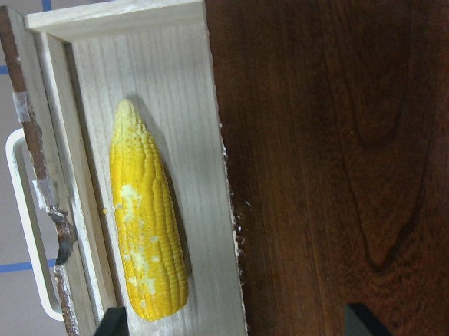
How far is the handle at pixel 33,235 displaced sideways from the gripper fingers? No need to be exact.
Left 16cm

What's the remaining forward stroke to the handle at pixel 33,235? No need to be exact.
14cm

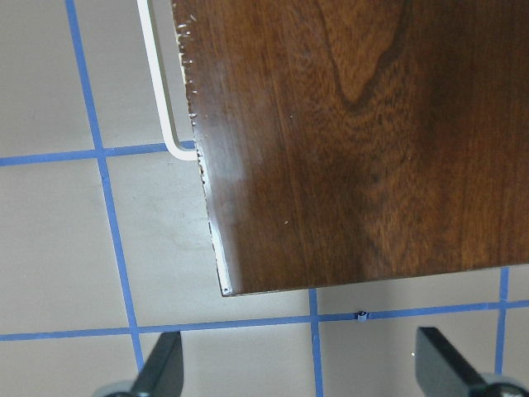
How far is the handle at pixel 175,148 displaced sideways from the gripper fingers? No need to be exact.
Left 8cm

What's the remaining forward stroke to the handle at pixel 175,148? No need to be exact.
14cm

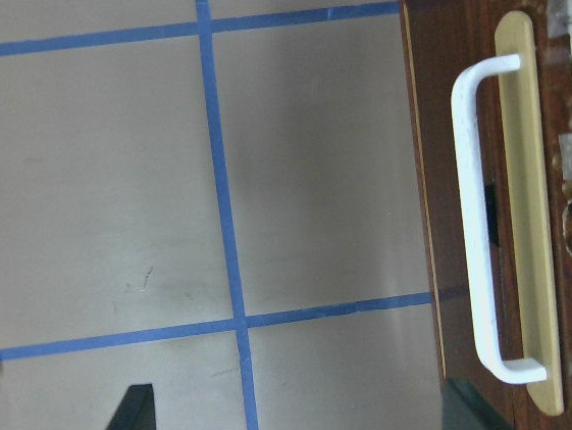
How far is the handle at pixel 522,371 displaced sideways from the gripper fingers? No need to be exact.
Right 12cm

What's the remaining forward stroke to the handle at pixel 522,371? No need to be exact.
8cm

